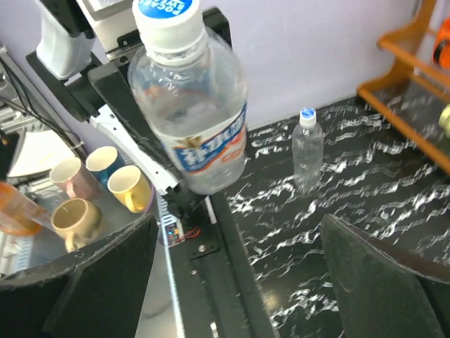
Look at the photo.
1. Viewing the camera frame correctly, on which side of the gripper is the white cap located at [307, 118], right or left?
right
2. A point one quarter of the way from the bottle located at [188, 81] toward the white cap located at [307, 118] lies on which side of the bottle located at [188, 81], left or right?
right
